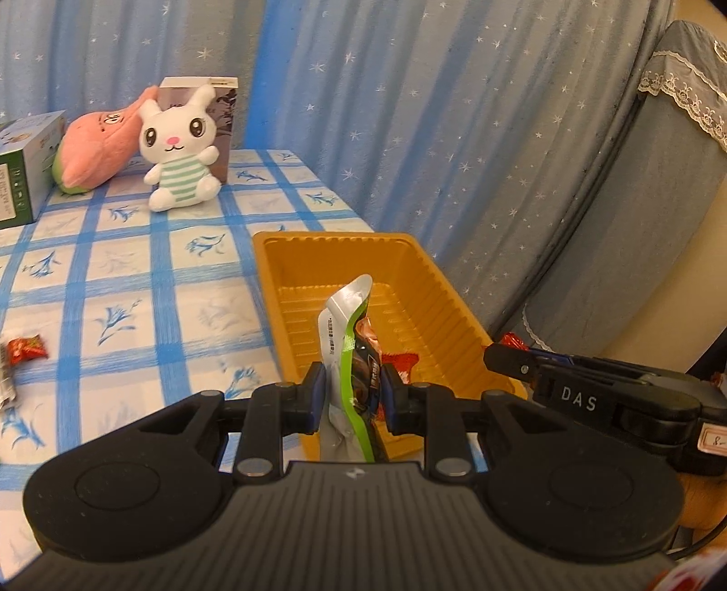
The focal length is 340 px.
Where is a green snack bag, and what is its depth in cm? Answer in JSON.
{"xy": [349, 345], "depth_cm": 14.0}
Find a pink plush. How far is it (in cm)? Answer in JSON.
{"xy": [99, 142], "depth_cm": 40.5}
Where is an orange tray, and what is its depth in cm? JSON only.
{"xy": [417, 313], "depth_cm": 42.1}
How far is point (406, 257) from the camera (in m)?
0.448
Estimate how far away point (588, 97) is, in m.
0.796
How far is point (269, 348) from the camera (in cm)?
34.2
